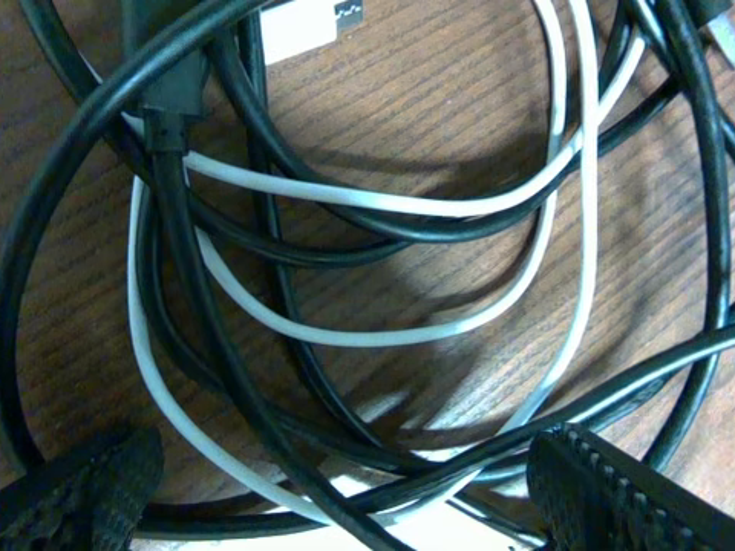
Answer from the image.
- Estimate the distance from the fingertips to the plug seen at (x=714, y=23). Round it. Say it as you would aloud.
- five inches
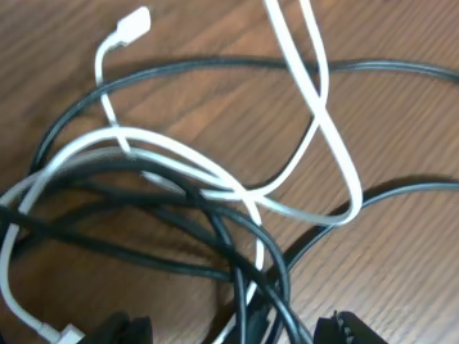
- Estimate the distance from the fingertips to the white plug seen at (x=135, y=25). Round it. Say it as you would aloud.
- six inches
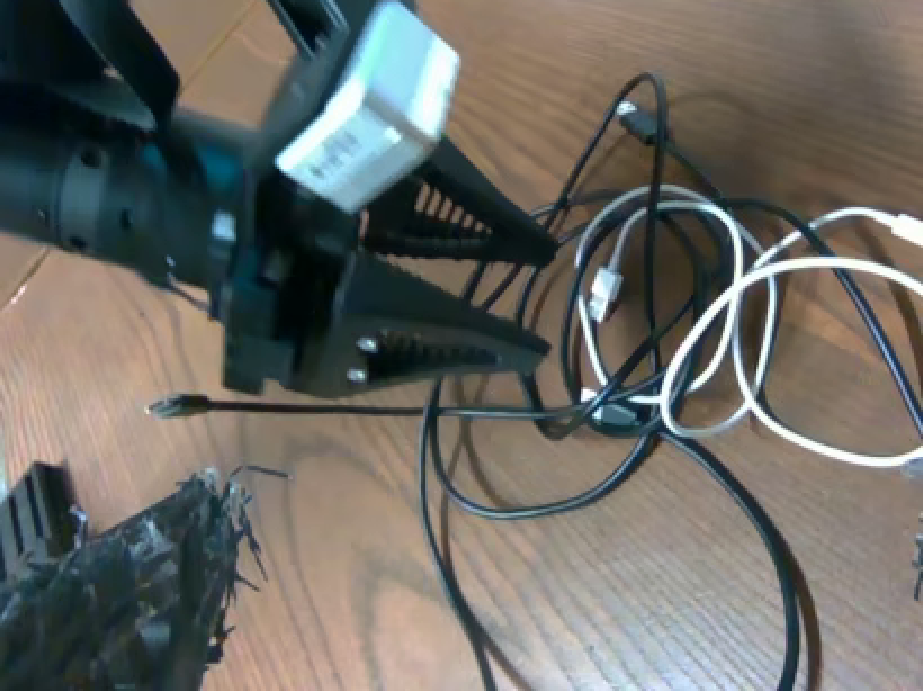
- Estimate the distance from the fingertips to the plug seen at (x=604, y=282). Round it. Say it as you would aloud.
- eleven inches
